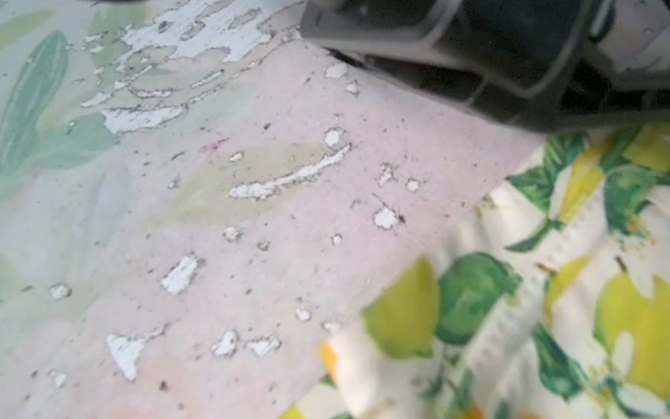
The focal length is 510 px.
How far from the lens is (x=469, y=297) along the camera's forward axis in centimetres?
11.7

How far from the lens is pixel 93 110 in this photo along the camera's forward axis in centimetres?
21.8

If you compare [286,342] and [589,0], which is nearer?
[589,0]

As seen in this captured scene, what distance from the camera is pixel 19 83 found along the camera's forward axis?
0.795ft

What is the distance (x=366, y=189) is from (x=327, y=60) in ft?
0.171

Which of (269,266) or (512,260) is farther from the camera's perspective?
(269,266)

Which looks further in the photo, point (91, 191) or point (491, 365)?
point (91, 191)

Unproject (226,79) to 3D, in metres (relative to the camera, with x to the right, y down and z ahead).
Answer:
(-0.035, -0.043, 0.198)

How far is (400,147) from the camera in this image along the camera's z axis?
15.6 centimetres

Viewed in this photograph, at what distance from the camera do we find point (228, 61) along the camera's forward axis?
0.662ft

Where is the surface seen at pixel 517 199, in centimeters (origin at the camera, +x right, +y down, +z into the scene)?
(4.7, -0.2, 12.4)

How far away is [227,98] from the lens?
194 millimetres

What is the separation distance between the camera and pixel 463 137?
5.83 inches

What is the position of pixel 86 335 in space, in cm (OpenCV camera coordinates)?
(-6.9, 3.5, 17.3)

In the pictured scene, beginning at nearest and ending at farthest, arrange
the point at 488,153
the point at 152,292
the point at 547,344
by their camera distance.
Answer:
the point at 547,344, the point at 488,153, the point at 152,292

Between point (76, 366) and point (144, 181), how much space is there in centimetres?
5.6

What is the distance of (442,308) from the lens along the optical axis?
0.388 feet

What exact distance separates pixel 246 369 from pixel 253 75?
0.097 m

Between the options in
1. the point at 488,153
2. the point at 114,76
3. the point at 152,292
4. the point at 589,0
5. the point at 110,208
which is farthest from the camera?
the point at 114,76

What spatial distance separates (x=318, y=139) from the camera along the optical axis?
0.170 metres

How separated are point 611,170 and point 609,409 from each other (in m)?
0.053

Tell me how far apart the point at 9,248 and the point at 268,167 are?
93 mm

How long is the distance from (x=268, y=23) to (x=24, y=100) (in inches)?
4.00
